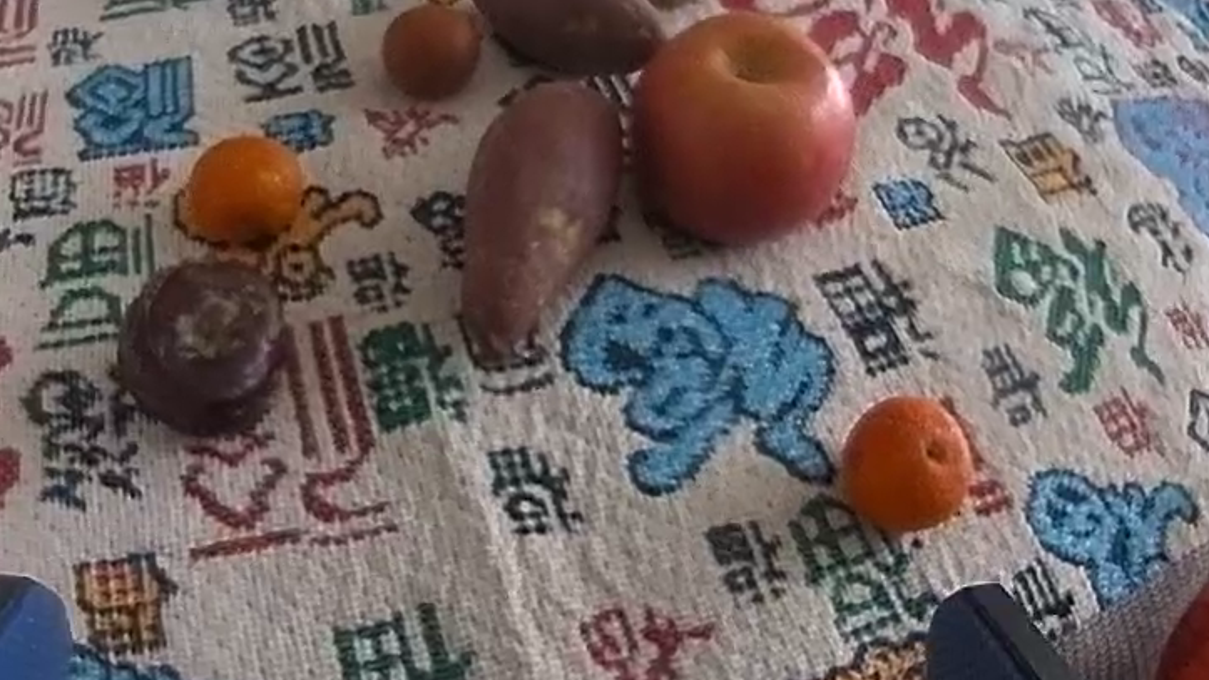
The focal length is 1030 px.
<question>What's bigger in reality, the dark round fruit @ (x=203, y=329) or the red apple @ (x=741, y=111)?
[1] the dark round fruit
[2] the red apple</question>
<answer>[2]</answer>
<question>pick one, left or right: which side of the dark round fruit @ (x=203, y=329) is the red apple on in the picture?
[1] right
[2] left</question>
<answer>[1]</answer>
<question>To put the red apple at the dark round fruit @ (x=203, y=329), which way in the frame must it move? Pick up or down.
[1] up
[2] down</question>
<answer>[2]</answer>
